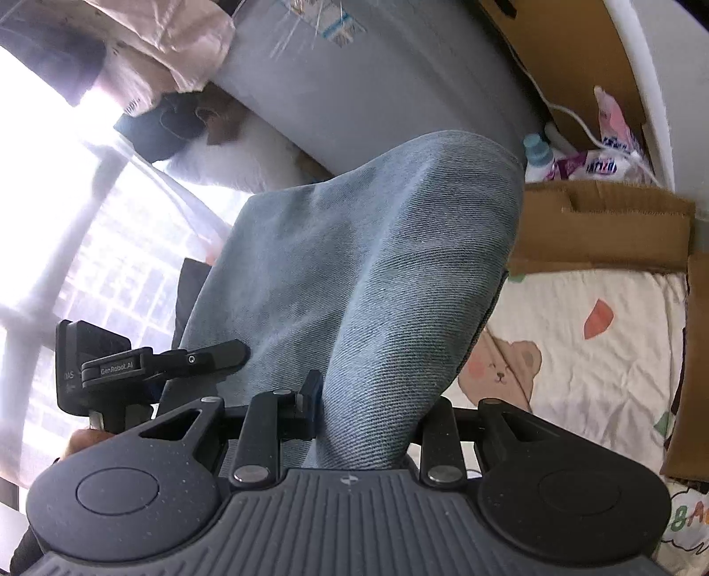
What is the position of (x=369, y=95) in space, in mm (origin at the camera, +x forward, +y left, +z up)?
(493, -20, 367)

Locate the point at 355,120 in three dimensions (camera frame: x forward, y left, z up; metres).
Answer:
(0.568, 0.005, 0.359)

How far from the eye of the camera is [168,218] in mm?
821

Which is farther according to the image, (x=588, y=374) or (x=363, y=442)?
(x=588, y=374)

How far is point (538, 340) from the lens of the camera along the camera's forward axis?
56.3 cm

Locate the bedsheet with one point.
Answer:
(597, 354)

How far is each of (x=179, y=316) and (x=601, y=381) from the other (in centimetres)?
103.2

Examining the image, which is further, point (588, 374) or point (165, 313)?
point (165, 313)

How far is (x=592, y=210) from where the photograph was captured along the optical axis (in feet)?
1.38

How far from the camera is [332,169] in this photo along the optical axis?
77.5 centimetres

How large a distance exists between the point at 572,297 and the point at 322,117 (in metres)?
0.61

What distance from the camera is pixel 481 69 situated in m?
0.46

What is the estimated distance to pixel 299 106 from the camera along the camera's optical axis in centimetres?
57.4

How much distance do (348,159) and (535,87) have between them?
19.20 inches

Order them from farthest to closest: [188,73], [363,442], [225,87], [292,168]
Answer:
1. [292,168]
2. [225,87]
3. [188,73]
4. [363,442]

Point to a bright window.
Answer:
[66, 221]

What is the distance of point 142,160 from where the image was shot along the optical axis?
0.71 m

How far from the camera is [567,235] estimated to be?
0.50 m

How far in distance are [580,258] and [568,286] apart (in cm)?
6.2
